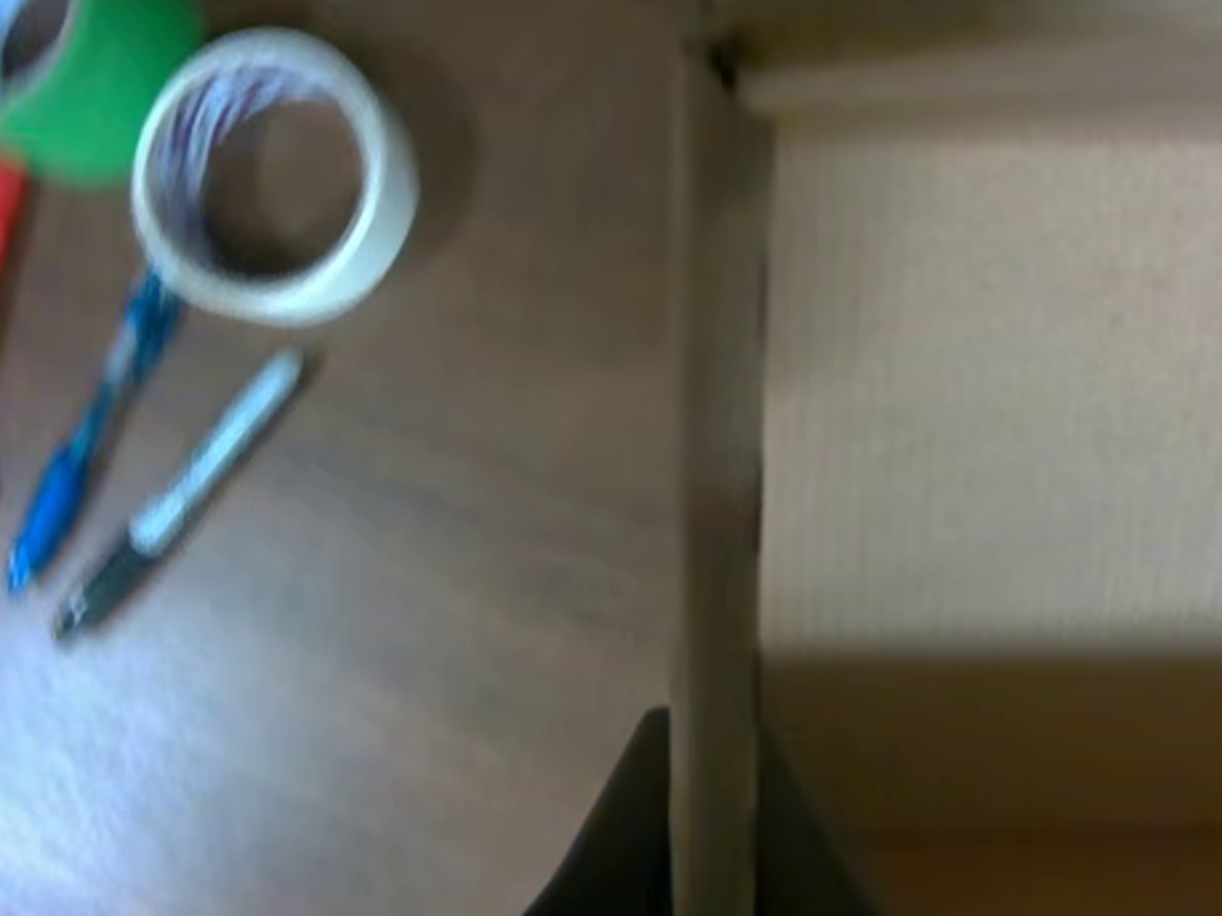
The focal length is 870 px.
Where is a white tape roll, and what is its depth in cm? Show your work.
Pixel: (262, 67)
Opposite edges: (142, 134), (410, 223)
Span in the image = √((410 − 142)² + (223 − 134)²) = 282 px
Actual span ≈ 9.7 cm
Depth = focal length × actual span / span in the image = 870 × 9.7 / 282 = 29.9 cm
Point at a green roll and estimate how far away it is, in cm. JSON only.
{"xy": [25, 46], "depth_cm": 32.5}
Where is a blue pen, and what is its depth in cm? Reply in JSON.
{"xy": [150, 315], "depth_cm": 31.2}
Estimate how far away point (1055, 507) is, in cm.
17.0
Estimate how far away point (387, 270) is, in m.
0.307
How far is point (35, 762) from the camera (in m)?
0.313
